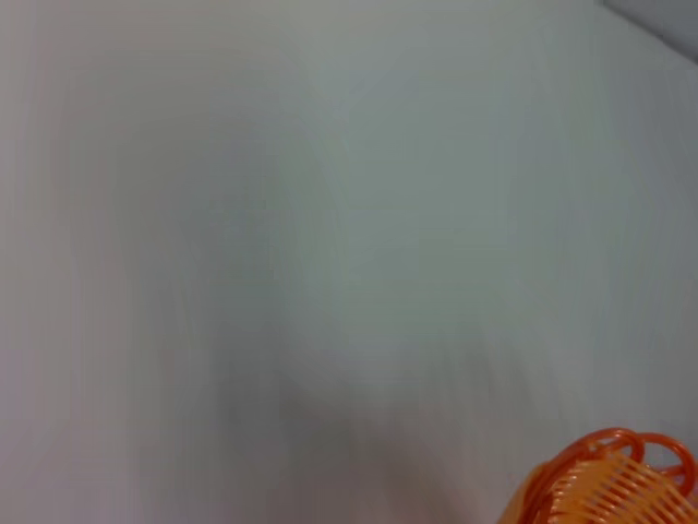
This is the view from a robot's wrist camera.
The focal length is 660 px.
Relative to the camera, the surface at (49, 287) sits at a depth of 19 centimeters.
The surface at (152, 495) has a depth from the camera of 20 centimeters.
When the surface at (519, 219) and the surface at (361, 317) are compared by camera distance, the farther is the surface at (519, 219).
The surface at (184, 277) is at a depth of 22 centimeters.
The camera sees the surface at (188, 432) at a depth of 21 centimeters.
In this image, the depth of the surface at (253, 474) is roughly 22 centimeters.
